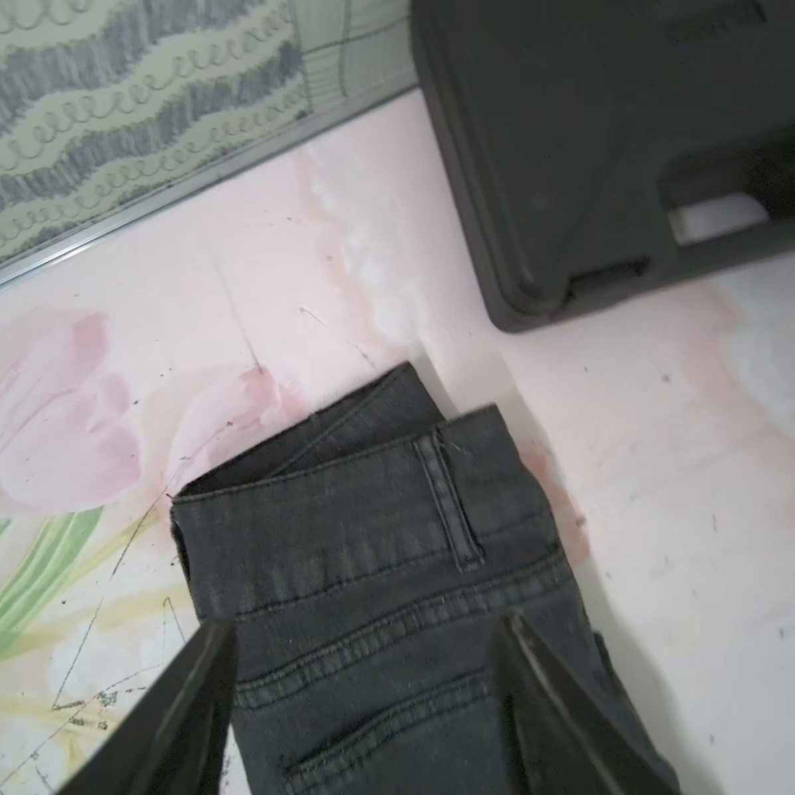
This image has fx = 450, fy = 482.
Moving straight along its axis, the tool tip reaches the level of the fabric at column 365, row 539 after 4.1 in.
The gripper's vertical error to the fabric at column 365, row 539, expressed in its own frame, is 2.9 in down.
